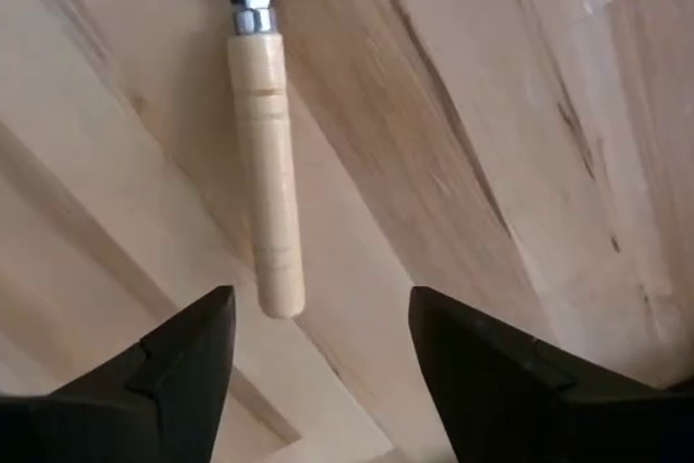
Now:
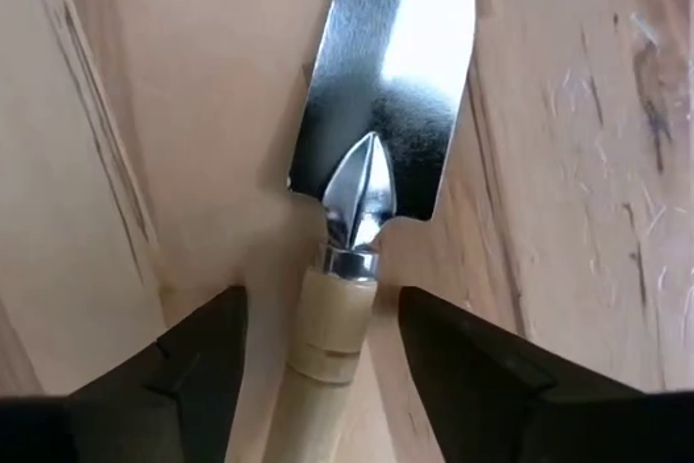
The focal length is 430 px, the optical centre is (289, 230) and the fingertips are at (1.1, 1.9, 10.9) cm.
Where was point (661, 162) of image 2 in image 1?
out of view
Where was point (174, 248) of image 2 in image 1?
[129, 64]
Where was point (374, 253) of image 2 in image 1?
[270, 9]
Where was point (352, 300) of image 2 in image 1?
[263, 49]
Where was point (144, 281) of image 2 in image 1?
[119, 100]
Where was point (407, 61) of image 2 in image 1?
out of view
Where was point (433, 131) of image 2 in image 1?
out of view
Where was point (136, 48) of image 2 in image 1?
out of view
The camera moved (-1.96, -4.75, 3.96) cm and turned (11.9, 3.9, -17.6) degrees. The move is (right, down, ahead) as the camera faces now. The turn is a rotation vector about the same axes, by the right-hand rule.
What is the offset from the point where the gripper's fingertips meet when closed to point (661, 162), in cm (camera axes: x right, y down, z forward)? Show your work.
In image 1: out of view, so can't triangulate
Depth by eye ≈ 10.8 cm
Right of the camera ≈ 9.5 cm
Down from the camera ≈ -1.7 cm
From the fingertips = (right, down, depth) − fingertips = (9.5, -1.7, 10.8) − (1.1, 1.9, 10.9) = (8.4, -3.6, -0.1) cm
Would closing now pinch that exact spot? no
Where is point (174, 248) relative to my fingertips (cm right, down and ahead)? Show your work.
In image 1: (129, 64)
Lens distortion: small
With the camera's turn undone = (129, 64) rotated by (-11.9, -3.9, 17.6) degrees = (150, 114)
Shift in y = 114 − 248 = -134 px
Pixels from centre = 114 − 230 = -116 px
Depth = (focal length × move down − pixels from centre × move ahead) ÷ shift = (430 × (-4.75) − (-116) × 3.96) ÷ (-134) = (-2042.5 − (-459.36)) ÷ (-134) = -1583.14 ÷ (-134) = 11.8 cm
Right of the camera = (x − centre x) × depth ÷ focal length = (174 − 289) × 11.8 ÷ 430 = -3.2 cm
Down from the camera = (y − centre y) × depth ÷ focal length = (248 − 230) × 11.8 ÷ 430 = 0.5 cm
From the fingertips = (right, down, depth) − fingertips = (-3.2, 0.5, 11.8) − (1.1, 1.9, 10.9) = (-4.3, -1.4, 0.9) cm
Would closing now pinch that exact spot? maybe
